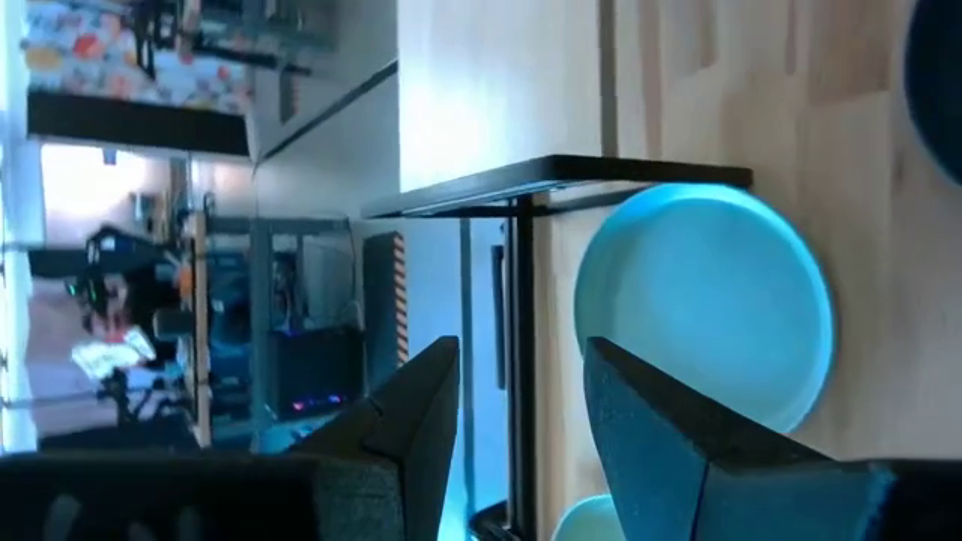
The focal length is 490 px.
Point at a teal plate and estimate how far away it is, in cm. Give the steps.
Pixel: (702, 287)
Endpoints: (591, 242), (833, 341)
Span in the image = √((833 - 591)² + (341 - 242)²) = 261 px
Physical span ≈ 17.4 cm
Depth = focal length · physical span / span in the image = 490 · 17.4 / 261 = 32.7 cm
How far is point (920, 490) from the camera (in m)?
0.04
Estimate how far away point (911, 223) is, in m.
0.25
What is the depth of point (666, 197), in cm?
35.1
